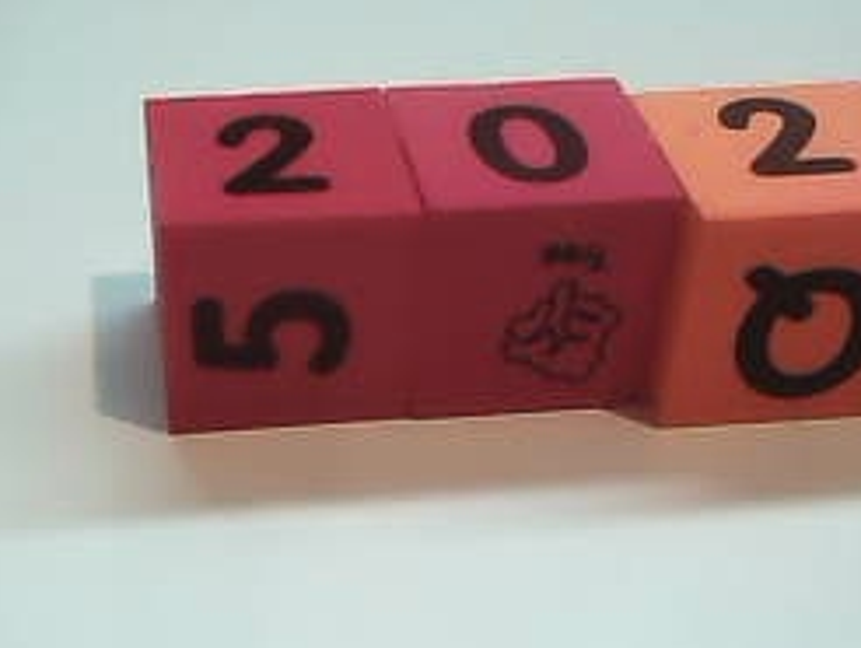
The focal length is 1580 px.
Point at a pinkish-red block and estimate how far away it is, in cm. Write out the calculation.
Location: (288, 211)
Edges: (277, 95), (299, 420)
Size in pixels = sqrt((299 - 277)**2 + (420 - 95)**2) = 326 px
Actual size ~ 6.7 cm
Depth = focal length * actual size / size in pixels = 1580 * 6.7 / 326 = 32.5 cm
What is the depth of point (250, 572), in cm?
29.2
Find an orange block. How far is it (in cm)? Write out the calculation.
Location: (806, 274)
Edges: (796, 85), (811, 414)
Size in pixels = sqrt((811 - 796)**2 + (414 - 85)**2) = 329 px
Actual size ~ 6.9 cm
Depth = focal length * actual size / size in pixels = 1580 * 6.9 / 329 = 33.1 cm
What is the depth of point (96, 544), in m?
0.298
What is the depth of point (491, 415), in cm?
33.0
